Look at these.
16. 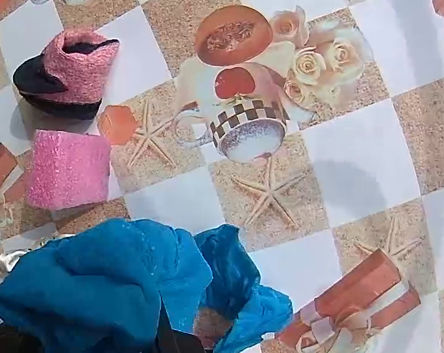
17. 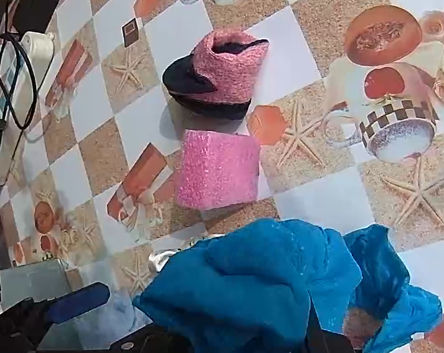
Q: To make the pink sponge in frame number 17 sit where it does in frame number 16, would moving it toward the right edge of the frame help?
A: no
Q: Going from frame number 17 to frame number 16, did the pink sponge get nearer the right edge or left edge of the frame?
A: left edge
